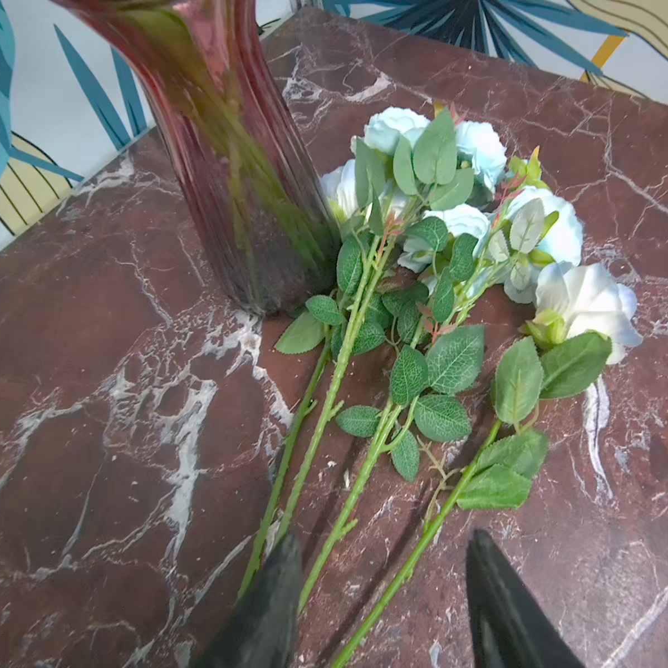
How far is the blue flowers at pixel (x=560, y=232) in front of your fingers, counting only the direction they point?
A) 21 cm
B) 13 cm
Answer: A
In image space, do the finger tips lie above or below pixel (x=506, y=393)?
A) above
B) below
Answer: B
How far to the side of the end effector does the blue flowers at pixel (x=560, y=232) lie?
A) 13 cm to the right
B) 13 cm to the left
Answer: A
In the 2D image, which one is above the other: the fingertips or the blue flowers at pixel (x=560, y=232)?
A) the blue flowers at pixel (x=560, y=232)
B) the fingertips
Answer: A
